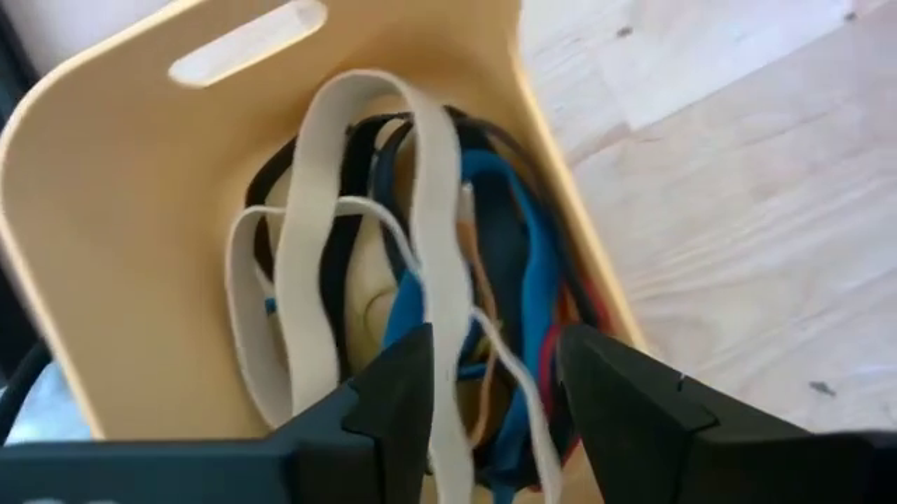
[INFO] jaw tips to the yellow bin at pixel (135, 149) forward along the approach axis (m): 0.045
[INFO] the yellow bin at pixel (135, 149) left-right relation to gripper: left
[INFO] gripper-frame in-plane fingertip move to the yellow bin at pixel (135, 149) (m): 0.108 left, then 0.039 up
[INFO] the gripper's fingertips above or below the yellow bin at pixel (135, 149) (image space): below
